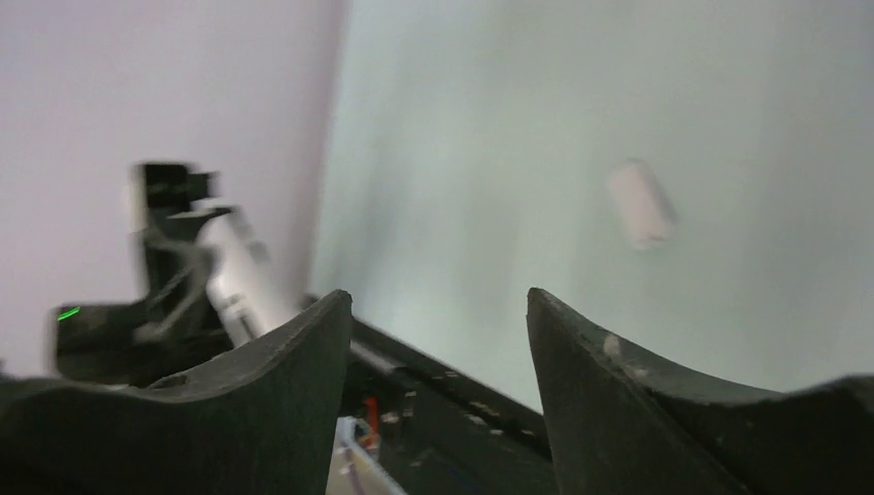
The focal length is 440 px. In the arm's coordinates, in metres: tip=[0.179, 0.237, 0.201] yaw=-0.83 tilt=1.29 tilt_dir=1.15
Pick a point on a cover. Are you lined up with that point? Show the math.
Cover: pixel (641, 203)
Going straight down, the gripper lands at: (699, 314)
Gap right in the picture ≈ -0.027 m
Gap up in the picture ≈ 0.074 m
Picture right, in the arm's axes = (cos(yaw), sin(yaw)) = (cos(-0.83), sin(-0.83)) = (0.675, -0.738)
Picture up, in the arm's axes = (-sin(yaw), cos(yaw)) = (0.738, 0.675)
Move = gap right × picture right + gap up × picture up = -0.027 × (0.675, -0.738) + 0.074 × (0.738, 0.675) = (0.036, 0.070) m
Target = tip + move = (0.179, 0.237) + (0.036, 0.070) = (0.215, 0.307) m
Length of the move = √(0.036² + 0.070²) = 0.079 m
Lined up (within 0.02 m)? 0.079 ≥ 0.02, so no
